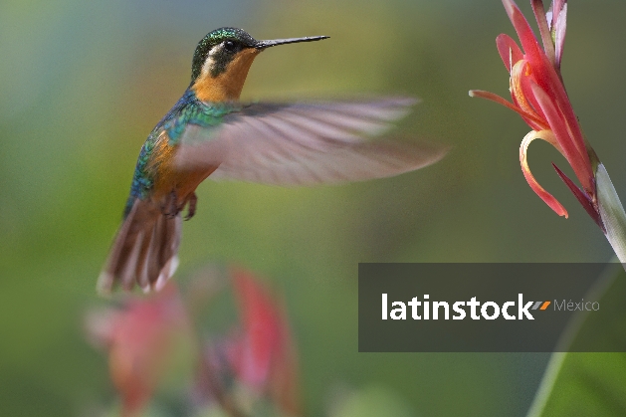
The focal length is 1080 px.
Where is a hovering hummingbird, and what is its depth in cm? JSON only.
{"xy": [243, 152], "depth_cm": 28.2}
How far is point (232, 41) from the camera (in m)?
0.308
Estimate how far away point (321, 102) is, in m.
0.251
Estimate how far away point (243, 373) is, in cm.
40.3
